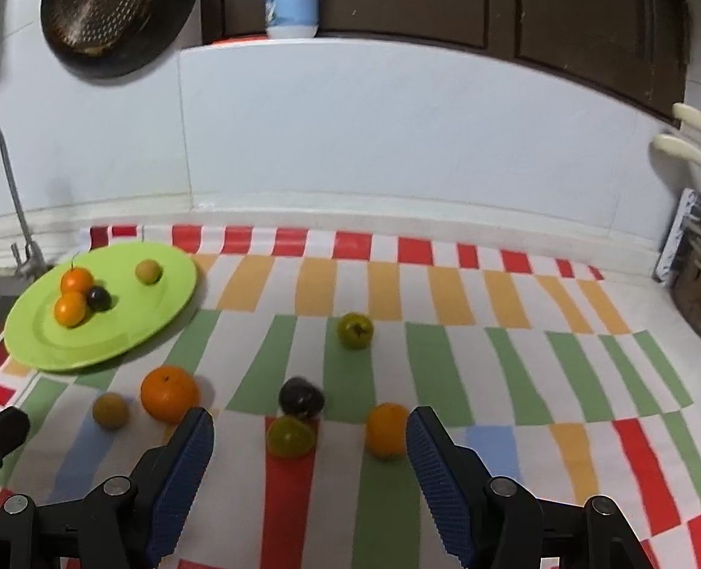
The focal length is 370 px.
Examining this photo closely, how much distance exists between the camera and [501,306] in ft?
1.208

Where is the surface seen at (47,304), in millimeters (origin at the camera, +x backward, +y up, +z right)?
(-305, -15, -326)

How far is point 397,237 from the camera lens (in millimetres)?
448

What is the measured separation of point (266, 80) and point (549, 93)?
332mm

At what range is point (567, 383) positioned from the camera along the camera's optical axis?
277 millimetres

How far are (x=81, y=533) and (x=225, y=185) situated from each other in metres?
0.433

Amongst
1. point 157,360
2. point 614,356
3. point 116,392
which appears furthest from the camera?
point 614,356

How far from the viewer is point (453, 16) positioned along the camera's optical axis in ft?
1.221

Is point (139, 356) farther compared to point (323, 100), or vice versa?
point (323, 100)

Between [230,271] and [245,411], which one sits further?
[230,271]

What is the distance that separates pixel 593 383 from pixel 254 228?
0.405 metres

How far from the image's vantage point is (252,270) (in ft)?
1.293

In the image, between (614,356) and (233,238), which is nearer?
(614,356)

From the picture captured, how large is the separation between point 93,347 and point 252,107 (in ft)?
0.993

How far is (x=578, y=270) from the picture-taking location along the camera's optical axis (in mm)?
442

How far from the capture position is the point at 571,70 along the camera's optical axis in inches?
15.52

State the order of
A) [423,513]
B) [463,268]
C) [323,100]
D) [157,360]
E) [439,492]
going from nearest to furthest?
[439,492]
[423,513]
[157,360]
[323,100]
[463,268]

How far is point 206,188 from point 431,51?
0.314 m

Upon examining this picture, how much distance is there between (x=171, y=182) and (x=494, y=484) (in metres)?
0.470

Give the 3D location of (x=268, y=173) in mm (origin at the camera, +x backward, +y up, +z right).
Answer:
(-423, 133, -95)

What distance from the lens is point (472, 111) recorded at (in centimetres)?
38.2

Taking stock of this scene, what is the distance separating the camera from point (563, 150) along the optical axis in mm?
400

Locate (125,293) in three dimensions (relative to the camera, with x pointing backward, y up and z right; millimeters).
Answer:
(-338, -6, -232)
